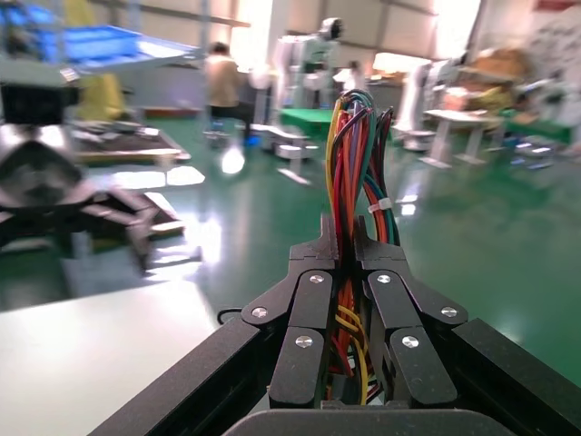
farther of the white table at <65, 363> and the surface at <267, 164> = surface at <267, 164>
depth at the surface at <561, 102> (feet) = 19
greater camera distance (the surface at <432, 219>, the surface at <571, 92>) = surface at <571, 92>
farther target (the surface at <306, 52>, the surface at <243, 294>) = surface at <306, 52>
Euclidean distance the surface at <243, 294> to the white table at <65, 363> (feet) = 5
Distance (the surface at <561, 102>, the surface at <57, 260>) (feet) = 23
true distance the surface at <267, 164> to the surface at <571, 92> (feet) = 16
